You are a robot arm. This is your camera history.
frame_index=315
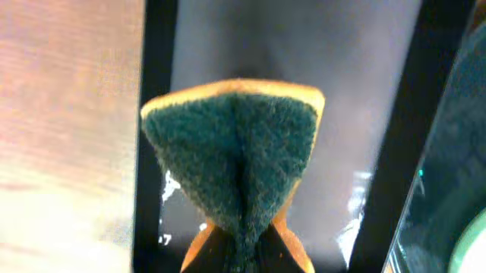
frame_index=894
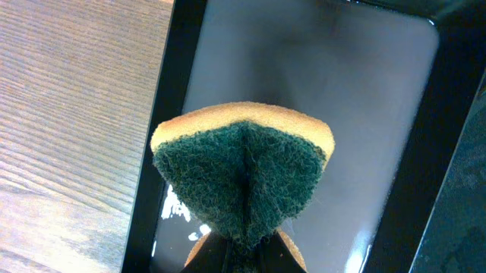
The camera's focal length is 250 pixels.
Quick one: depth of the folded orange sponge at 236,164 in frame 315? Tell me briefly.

7.9 centimeters from the camera.

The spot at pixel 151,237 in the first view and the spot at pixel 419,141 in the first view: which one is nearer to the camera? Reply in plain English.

Should be the spot at pixel 419,141 in the first view.

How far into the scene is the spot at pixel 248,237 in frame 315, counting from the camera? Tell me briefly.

7.7 centimeters, roughly.

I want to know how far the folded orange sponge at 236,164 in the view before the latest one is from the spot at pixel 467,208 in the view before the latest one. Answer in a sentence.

I get 24.6 centimeters.

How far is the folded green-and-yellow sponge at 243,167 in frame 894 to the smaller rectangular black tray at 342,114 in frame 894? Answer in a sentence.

That's roughly 13.7 centimeters.

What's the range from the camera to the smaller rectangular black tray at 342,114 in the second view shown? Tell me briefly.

18.8 centimeters, roughly.

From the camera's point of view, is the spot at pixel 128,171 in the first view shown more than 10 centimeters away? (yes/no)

yes

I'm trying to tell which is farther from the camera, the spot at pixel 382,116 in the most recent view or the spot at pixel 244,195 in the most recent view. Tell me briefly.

the spot at pixel 382,116 in the most recent view

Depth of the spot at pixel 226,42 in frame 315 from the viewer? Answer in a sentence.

It's about 18.2 centimeters away.

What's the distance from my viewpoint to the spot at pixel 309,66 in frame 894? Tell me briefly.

Roughly 18.5 centimeters from the viewpoint.

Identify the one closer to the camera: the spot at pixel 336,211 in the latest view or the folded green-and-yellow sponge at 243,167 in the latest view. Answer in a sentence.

That would be the folded green-and-yellow sponge at 243,167 in the latest view.

